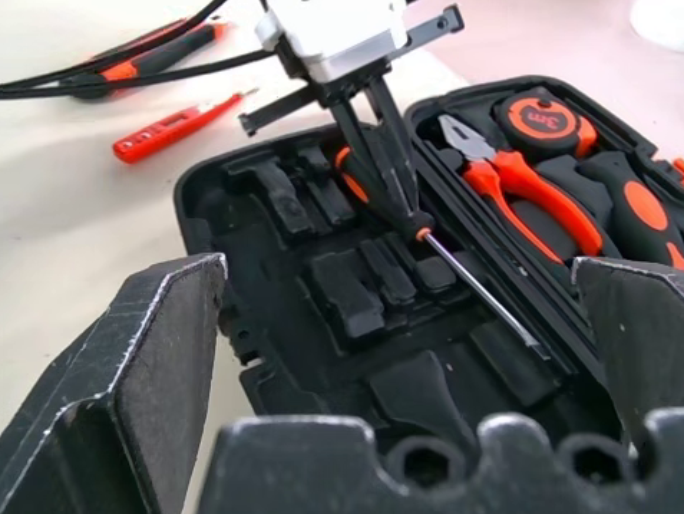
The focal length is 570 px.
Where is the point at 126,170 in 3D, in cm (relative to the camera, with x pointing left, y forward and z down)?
(13.8, 37.1, -5.6)

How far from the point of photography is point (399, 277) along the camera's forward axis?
0.941 ft

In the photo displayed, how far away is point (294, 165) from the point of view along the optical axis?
34.6cm

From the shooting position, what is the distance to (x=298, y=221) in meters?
0.312

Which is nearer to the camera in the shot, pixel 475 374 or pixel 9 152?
pixel 475 374

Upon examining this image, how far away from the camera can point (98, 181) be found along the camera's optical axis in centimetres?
36.3

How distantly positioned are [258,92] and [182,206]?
16.4cm

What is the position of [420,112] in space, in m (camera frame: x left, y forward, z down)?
(-0.053, 0.376, -0.096)

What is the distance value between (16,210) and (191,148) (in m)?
0.112

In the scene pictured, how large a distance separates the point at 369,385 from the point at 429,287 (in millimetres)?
61

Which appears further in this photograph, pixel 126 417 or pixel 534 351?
pixel 534 351

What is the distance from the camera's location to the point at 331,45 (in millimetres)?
236

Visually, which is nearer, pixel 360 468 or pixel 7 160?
pixel 360 468

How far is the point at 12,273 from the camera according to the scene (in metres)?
0.312

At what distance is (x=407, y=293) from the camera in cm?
28.0

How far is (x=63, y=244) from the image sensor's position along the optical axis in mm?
327

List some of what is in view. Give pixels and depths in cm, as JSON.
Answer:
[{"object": "long screwdriver", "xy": [488, 297], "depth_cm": 27.7}]

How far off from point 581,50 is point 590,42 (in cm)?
2.1
